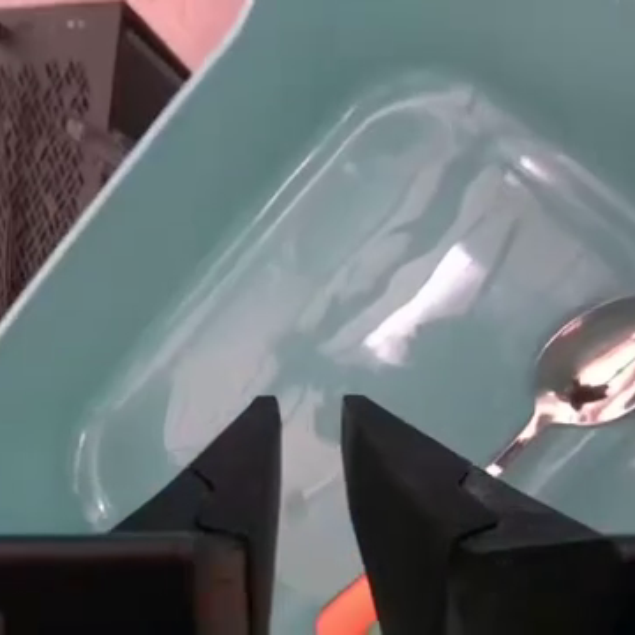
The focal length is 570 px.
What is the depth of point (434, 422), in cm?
21.3
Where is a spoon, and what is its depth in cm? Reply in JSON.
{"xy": [611, 358], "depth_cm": 18.4}
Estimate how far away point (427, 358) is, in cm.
21.5
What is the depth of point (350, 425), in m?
0.095
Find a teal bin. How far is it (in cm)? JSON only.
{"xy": [431, 170], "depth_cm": 21.6}
